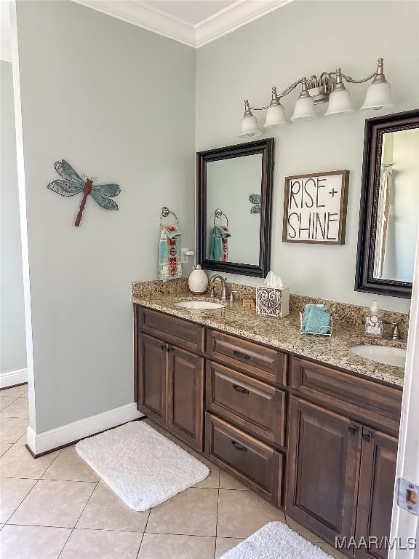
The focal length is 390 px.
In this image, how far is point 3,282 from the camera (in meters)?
3.38

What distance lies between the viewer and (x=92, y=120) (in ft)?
8.34

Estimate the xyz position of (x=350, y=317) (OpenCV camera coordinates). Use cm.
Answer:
(78, 21, 220)

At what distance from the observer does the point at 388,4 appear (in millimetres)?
1913

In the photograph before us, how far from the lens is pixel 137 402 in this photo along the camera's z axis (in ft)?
9.75

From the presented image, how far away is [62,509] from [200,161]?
94.6 inches

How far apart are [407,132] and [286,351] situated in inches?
46.5

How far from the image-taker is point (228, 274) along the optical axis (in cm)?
293

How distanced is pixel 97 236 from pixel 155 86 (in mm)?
1159

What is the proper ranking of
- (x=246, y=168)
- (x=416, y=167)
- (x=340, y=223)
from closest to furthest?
(x=416, y=167) < (x=340, y=223) < (x=246, y=168)

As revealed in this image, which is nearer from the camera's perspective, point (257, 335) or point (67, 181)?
point (257, 335)

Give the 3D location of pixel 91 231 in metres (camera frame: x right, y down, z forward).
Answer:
(-0.78, -0.32, 2.61)

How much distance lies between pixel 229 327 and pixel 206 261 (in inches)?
40.4

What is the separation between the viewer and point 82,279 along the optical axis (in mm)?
2611

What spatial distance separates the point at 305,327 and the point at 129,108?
1886mm

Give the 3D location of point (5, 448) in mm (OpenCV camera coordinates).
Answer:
(-1331, 1104, 2576)

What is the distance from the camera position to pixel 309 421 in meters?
1.79

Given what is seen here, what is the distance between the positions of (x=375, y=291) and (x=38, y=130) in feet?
6.93

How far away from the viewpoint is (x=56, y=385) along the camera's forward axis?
2.56 m

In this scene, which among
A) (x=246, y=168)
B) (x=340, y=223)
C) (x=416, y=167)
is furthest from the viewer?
(x=246, y=168)

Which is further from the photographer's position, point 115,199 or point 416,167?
point 115,199

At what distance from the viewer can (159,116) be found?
9.39ft

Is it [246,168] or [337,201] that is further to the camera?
[246,168]
